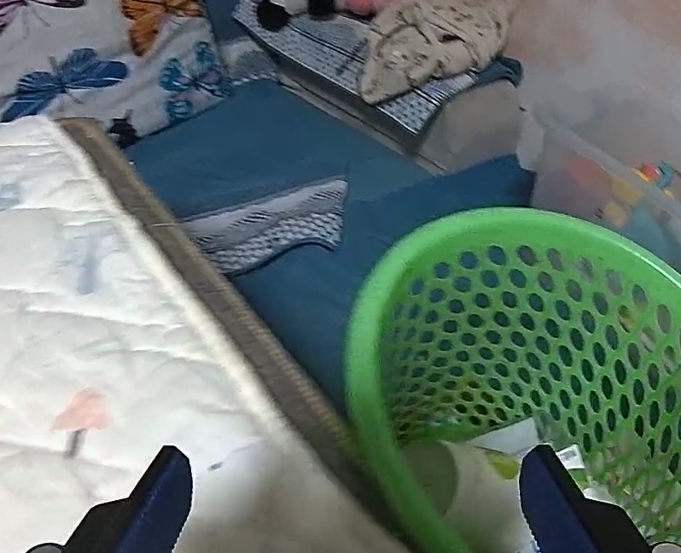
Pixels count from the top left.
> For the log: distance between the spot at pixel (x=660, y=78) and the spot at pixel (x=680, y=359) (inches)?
24.7 in
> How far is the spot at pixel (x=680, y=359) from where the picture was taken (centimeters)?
30.9 cm
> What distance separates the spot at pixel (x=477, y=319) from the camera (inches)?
14.6 in
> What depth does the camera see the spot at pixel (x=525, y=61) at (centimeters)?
91.5 cm
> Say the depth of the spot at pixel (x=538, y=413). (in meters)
0.423 m
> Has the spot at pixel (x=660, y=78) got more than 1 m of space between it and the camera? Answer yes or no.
No
